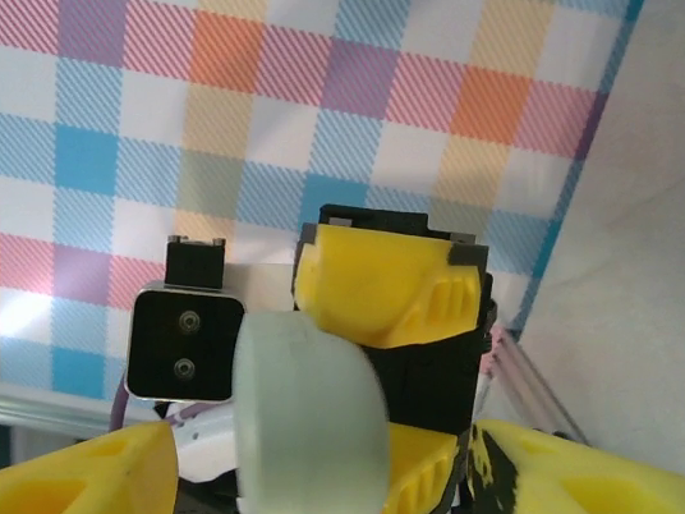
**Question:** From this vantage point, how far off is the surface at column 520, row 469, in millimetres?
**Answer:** 72 millimetres

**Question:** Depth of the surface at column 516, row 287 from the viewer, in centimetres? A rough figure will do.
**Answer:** 75 centimetres

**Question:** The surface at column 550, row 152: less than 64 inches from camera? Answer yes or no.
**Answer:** yes

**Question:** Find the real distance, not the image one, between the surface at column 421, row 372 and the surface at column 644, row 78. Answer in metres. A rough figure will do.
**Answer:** 0.53 metres

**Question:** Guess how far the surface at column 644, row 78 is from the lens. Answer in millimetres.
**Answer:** 550 millimetres

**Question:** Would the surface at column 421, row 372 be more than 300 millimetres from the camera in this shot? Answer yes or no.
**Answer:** no

